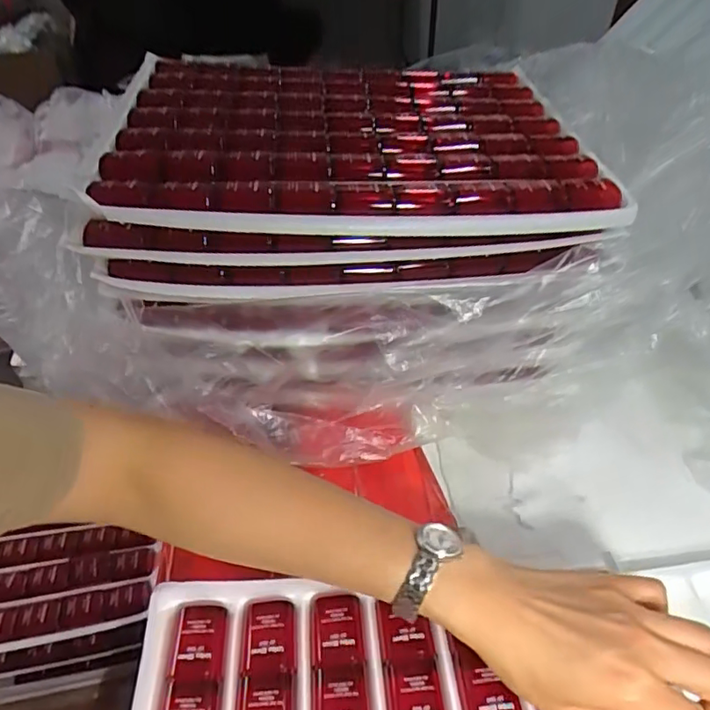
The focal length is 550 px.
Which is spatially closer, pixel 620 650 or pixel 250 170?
pixel 620 650

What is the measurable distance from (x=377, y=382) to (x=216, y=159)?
203 millimetres

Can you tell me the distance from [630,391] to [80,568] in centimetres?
60.1

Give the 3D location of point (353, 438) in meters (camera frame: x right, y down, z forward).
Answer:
(-0.001, 0.058, 0.383)

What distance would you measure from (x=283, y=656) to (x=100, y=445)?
15.8 centimetres

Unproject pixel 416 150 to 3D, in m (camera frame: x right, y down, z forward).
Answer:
(0.049, -0.164, 0.443)

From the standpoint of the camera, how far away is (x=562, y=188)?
39.4cm

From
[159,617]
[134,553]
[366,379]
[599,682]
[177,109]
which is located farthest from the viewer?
[134,553]

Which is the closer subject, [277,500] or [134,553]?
[277,500]

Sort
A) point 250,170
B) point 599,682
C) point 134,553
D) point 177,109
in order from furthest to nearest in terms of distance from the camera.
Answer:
point 134,553
point 177,109
point 250,170
point 599,682

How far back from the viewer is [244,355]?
41.4 cm

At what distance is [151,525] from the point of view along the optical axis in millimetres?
308

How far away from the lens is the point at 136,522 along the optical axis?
0.308 metres

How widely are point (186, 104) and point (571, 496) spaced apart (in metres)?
0.461

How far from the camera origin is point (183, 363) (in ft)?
1.317

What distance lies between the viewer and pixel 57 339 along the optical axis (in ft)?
1.213

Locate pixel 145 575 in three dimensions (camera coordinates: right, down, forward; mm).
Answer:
(-233, 245, 616)

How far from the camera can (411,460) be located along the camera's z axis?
1.617 ft

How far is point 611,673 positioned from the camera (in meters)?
0.257

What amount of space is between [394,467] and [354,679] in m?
0.206

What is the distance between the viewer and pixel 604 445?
477 millimetres

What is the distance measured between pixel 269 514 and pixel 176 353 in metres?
0.159

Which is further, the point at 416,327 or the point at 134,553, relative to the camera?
the point at 134,553
